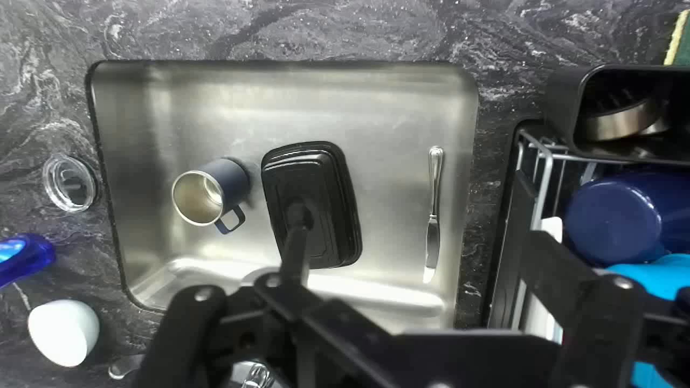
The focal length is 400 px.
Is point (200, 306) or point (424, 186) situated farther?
point (424, 186)

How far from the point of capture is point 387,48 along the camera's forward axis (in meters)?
0.432

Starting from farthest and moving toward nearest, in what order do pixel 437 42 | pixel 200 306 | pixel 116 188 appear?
pixel 116 188, pixel 437 42, pixel 200 306

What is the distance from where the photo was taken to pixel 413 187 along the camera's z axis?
0.629 m

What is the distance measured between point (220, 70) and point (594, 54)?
1.688 feet

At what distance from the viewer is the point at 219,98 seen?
661 millimetres

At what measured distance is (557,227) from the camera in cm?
28.6

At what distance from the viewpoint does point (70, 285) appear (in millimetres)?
689

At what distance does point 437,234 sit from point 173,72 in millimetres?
510

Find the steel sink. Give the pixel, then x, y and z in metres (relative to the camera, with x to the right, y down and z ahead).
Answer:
(399, 129), at (0.084, -0.102, 0.605)

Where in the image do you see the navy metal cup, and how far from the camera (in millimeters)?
(224,182), 628 millimeters

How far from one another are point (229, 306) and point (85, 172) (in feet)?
2.004

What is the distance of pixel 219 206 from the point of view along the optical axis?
662mm

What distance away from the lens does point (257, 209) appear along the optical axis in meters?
0.714

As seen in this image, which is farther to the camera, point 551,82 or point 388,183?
point 388,183

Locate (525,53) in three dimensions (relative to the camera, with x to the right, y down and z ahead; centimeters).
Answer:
(18.4, -14.5, 40.2)

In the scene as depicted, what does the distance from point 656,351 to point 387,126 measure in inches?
20.34

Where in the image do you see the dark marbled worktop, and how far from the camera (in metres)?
(334, 30), 0.439 metres

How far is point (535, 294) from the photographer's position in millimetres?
152

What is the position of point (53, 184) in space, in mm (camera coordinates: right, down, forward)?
(-457, -19, 622)
